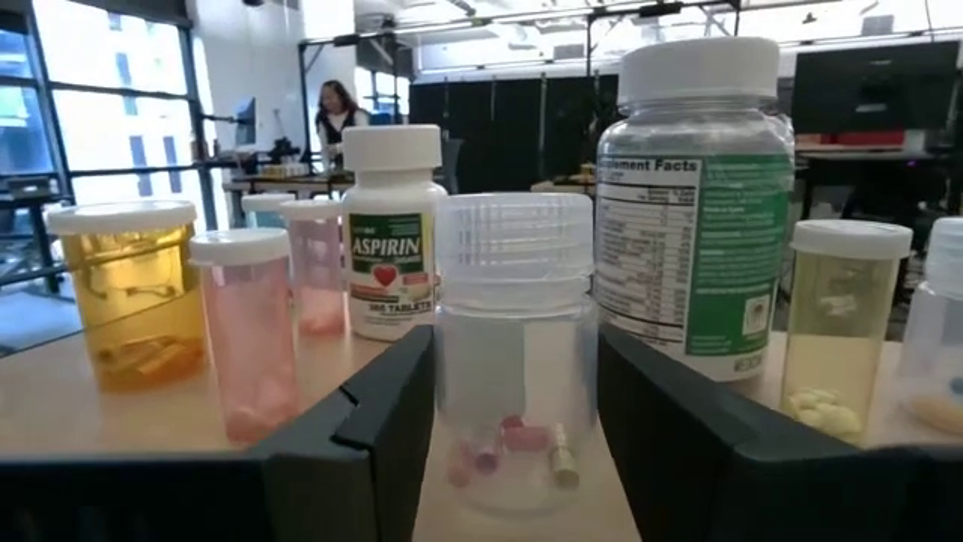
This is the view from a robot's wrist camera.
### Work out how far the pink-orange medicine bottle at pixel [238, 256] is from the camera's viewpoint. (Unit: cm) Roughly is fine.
The camera sees the pink-orange medicine bottle at pixel [238, 256] at a depth of 13 cm.

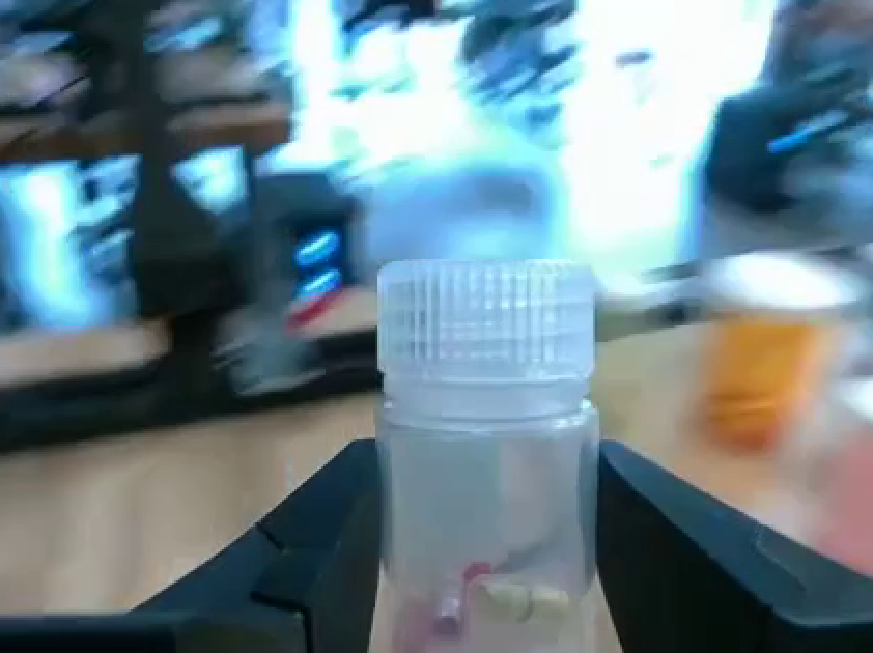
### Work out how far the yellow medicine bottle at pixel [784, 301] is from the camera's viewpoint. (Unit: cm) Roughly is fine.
The camera sees the yellow medicine bottle at pixel [784, 301] at a depth of 23 cm.

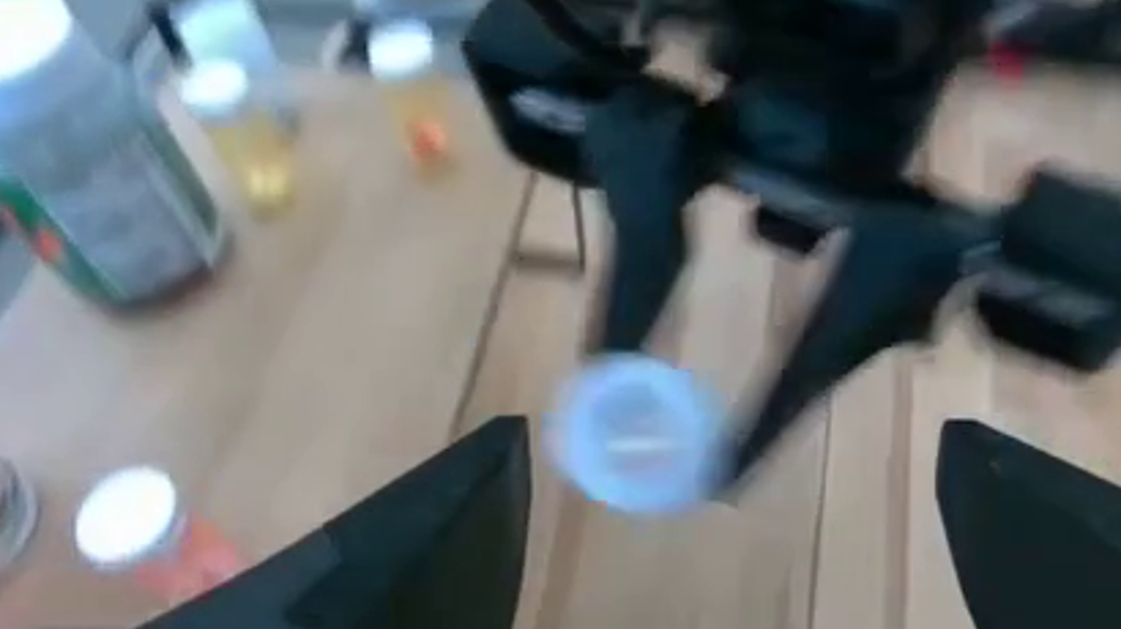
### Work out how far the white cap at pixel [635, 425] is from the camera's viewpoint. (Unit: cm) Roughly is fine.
The camera sees the white cap at pixel [635, 425] at a depth of 18 cm.

